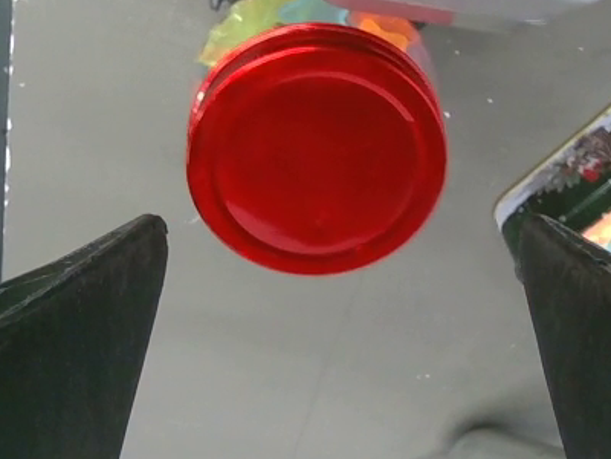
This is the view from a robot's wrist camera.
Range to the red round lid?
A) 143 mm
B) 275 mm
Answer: A) 143 mm
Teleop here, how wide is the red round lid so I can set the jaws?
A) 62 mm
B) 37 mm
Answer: A) 62 mm
